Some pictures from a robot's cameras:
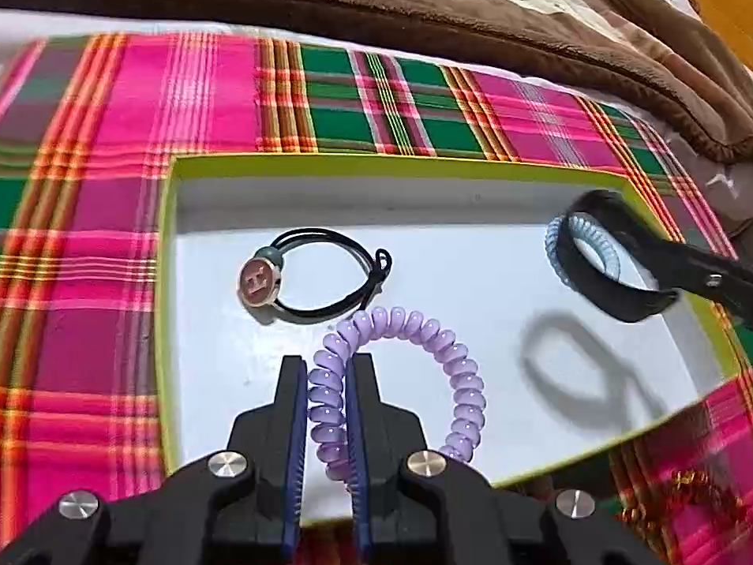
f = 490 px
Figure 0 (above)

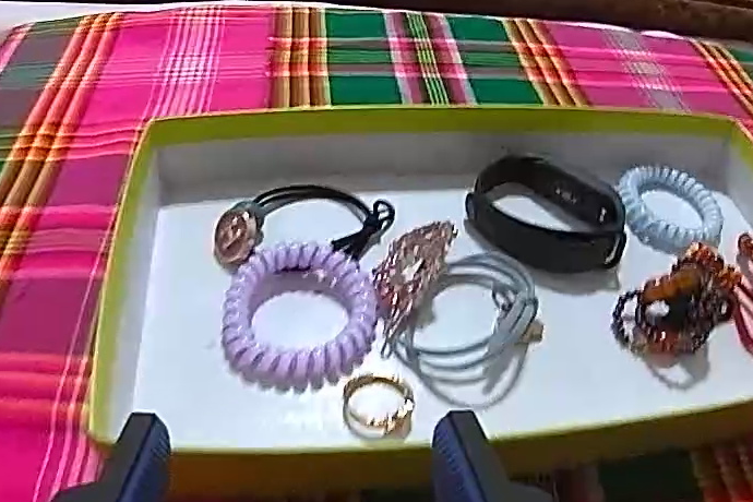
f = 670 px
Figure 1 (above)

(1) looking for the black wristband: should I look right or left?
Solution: right
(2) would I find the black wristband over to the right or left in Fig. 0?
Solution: left
